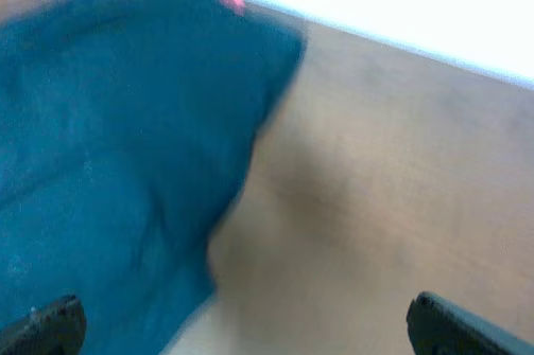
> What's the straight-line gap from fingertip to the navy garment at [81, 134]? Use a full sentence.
The separation between the fingertips and the navy garment at [81, 134] measures 0.257 meters.
